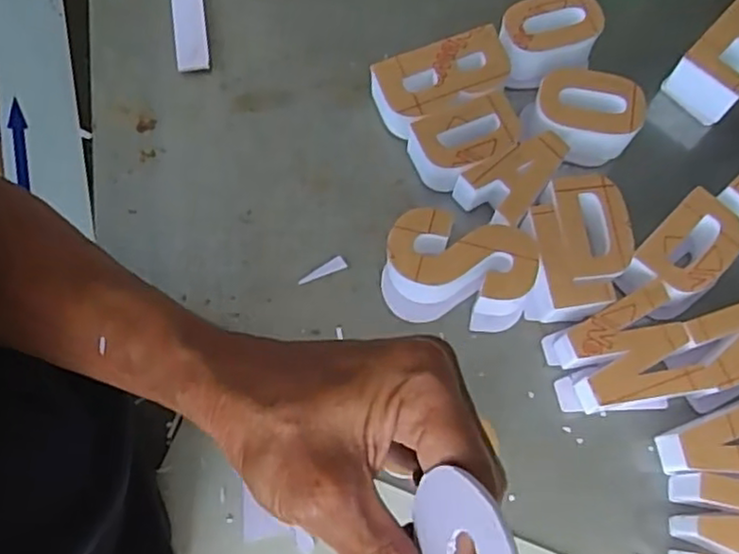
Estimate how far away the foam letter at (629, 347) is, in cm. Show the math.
Endpoints: (546, 359), (738, 307)
Actual size ≈ 14.9 cm
Size in the image = √((738 - 546)² + (359 - 307)²) = 199 px
Focal length ≈ 670 px
Distance from the camera = focal length × actual size / size in the image = 670 × 14.9 / 199 = 50.2 cm
